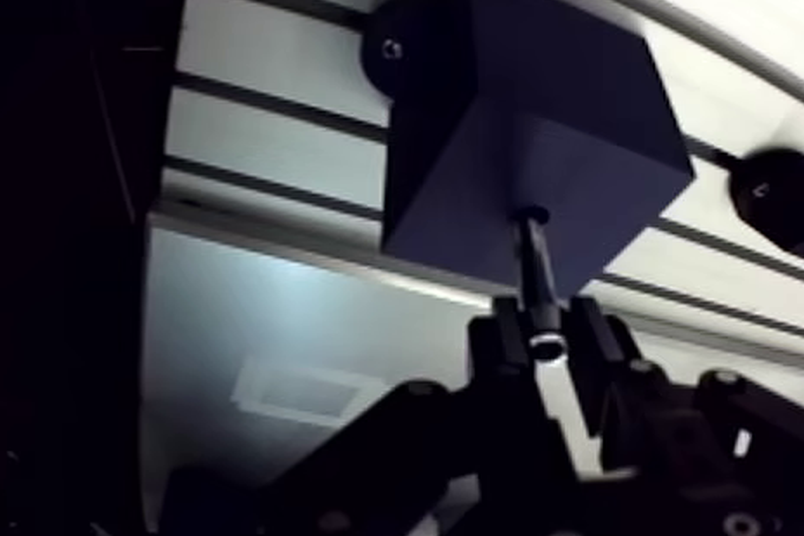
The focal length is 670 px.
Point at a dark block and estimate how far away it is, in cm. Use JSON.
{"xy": [532, 124], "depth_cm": 17.4}
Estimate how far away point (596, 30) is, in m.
0.214
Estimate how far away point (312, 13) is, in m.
0.226
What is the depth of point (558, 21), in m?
0.206
